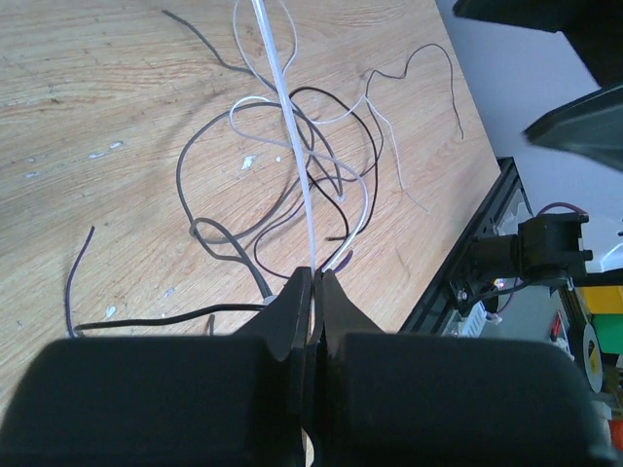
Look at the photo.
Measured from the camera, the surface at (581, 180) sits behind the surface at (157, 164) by 45.2 centimeters.
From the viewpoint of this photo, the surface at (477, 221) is 61.6 centimeters away.
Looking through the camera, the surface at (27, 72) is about 22.8 centimeters away.
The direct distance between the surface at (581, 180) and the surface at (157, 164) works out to 77.9 centimeters.
